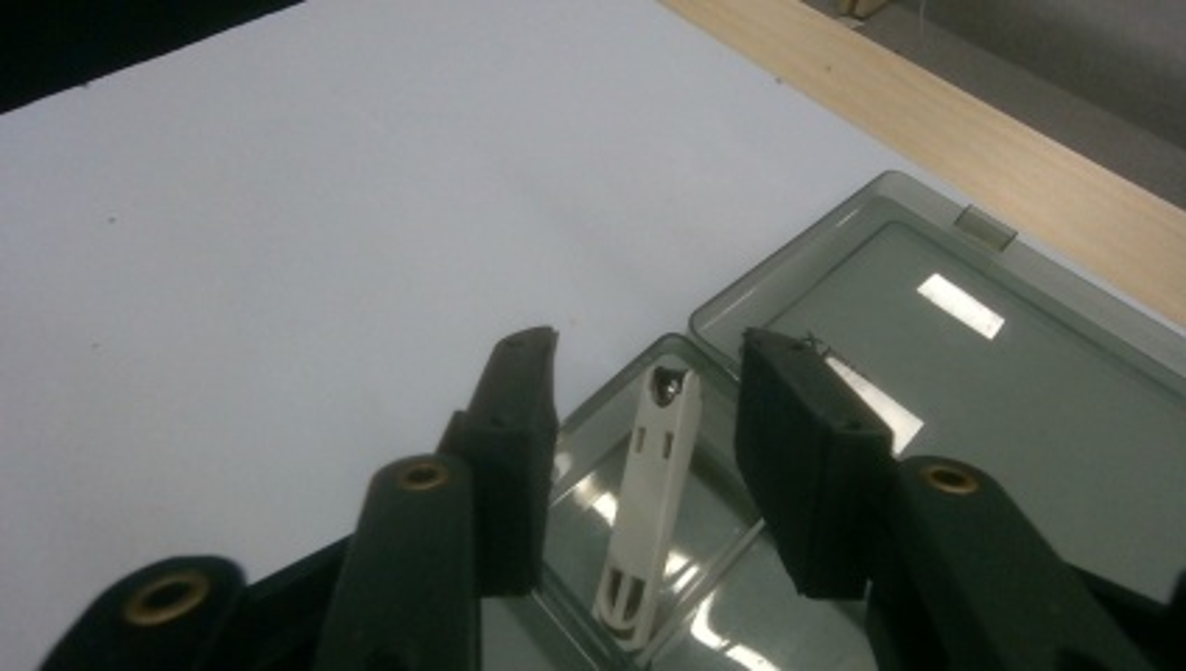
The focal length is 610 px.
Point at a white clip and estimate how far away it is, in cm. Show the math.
Position in the image: (647, 510)
Endpoints: (620, 502), (675, 514)
Apparent size = sqrt((675 - 620)^2 + (514 - 502)^2) = 56 px
True size: about 1.4 cm
Depth = focal length * true size / apparent size = 610 * 1.4 / 56 = 15.2 cm
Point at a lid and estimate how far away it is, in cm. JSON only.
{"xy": [952, 336], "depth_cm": 20.6}
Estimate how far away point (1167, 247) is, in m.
0.259
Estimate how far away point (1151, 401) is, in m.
0.194
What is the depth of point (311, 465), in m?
0.181
